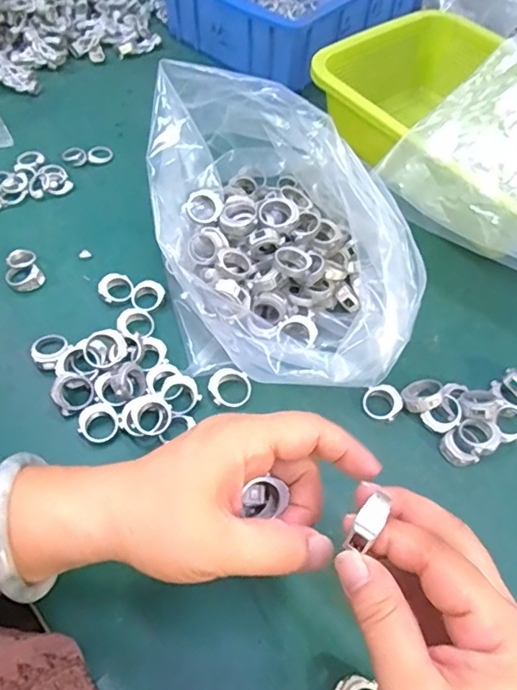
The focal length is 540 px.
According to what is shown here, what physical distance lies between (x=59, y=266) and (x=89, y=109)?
0.677ft

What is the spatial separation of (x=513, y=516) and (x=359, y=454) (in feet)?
0.501

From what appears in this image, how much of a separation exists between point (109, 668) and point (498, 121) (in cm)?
47.6

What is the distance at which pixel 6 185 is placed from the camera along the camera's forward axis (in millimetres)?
471

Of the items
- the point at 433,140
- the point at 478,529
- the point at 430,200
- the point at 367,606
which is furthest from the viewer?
the point at 433,140

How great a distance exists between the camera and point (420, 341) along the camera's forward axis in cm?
41.0

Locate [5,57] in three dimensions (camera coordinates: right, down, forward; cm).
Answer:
(-26.5, -30.1, 56.4)

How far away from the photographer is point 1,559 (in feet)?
0.762

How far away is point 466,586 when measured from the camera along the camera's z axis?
199 millimetres

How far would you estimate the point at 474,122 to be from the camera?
44.1 cm

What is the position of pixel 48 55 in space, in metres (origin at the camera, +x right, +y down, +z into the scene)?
(-0.227, -0.312, 0.580)

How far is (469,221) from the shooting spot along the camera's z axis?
378 millimetres

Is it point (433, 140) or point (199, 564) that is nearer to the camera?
point (199, 564)

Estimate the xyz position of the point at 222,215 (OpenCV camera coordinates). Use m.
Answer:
(-0.026, -0.093, 0.386)

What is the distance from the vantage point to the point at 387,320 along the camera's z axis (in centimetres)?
32.7

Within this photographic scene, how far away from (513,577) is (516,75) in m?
0.418

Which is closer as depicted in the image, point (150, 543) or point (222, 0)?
point (150, 543)

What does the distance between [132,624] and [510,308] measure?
356 millimetres

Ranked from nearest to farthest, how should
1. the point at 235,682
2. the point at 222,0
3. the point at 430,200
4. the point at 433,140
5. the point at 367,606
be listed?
the point at 367,606
the point at 235,682
the point at 430,200
the point at 433,140
the point at 222,0

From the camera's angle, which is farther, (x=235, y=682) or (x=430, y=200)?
(x=430, y=200)

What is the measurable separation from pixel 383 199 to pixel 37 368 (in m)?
0.257

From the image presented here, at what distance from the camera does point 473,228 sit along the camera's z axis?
0.376 meters

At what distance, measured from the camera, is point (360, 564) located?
0.214 metres
